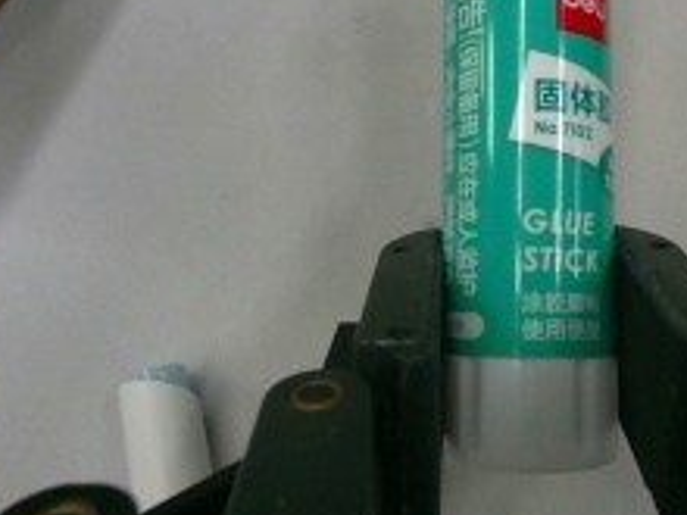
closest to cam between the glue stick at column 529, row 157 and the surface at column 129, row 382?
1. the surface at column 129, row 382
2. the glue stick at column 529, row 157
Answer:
2.
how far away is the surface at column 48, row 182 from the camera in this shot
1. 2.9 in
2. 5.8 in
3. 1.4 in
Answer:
2.
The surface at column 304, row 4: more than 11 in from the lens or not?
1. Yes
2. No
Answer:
2.
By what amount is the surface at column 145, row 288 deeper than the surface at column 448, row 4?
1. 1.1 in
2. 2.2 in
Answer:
2.
